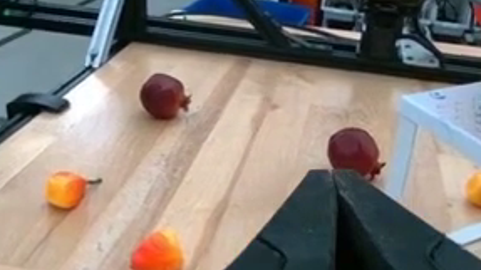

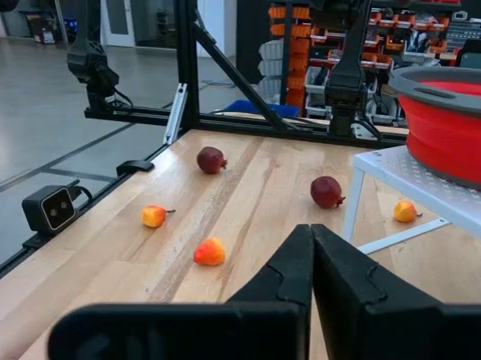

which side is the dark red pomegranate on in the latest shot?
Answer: Right
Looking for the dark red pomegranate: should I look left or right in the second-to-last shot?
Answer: Left
